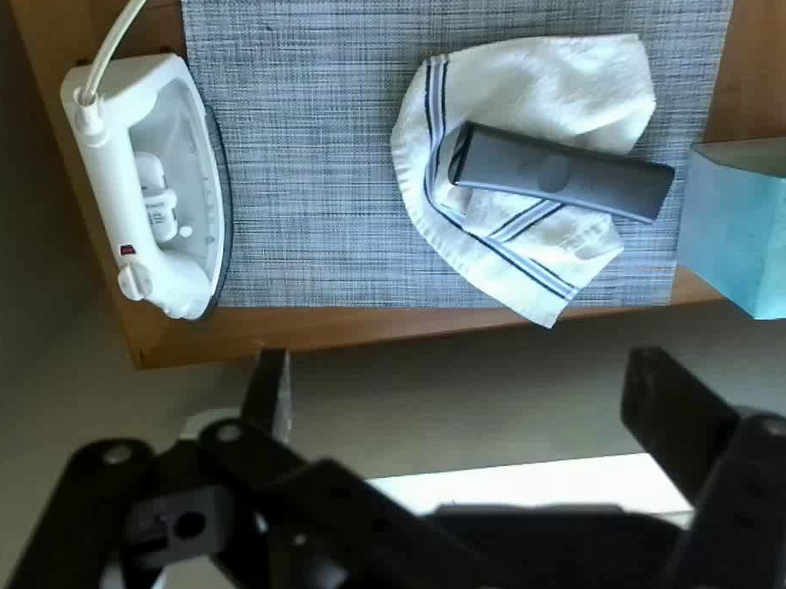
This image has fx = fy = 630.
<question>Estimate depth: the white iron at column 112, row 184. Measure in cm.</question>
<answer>Close to 45.8 centimeters.</answer>
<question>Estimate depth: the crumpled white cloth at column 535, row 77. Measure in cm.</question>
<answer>Close to 50.3 centimeters.</answer>
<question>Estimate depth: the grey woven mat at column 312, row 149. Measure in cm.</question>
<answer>Close to 56.4 centimeters.</answer>
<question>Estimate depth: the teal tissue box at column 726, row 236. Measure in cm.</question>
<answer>Close to 51.7 centimeters.</answer>
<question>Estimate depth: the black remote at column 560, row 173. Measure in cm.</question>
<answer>Close to 51.3 centimeters.</answer>
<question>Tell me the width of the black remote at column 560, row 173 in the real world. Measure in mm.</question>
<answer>About 47 millimeters.</answer>
